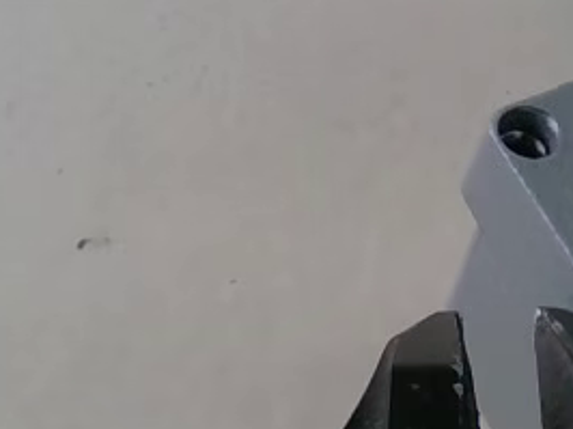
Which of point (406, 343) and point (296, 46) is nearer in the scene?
point (406, 343)

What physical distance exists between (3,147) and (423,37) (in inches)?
3.40

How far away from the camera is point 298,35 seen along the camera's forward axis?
18.2 cm

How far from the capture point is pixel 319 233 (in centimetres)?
15.9

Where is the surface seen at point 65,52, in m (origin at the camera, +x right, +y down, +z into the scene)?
(-0.042, -0.031, 0.178)

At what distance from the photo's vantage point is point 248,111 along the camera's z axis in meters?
0.17

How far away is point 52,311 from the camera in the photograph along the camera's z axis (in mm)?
151

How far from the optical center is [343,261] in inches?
6.13

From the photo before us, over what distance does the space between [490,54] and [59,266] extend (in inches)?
3.83

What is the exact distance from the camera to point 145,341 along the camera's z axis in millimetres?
148

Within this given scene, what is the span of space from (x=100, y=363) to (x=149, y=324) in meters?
0.01

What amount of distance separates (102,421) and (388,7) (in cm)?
10.4

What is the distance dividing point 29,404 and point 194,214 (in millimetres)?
43

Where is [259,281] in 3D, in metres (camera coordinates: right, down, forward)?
(-0.004, 0.012, 0.154)

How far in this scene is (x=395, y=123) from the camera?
171mm

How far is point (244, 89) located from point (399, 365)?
10.4 cm

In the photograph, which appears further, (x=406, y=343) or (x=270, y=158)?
(x=270, y=158)

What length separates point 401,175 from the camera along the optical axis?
16.5cm

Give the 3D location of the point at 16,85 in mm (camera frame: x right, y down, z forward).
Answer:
(-51, -24, 173)

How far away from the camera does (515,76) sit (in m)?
0.18
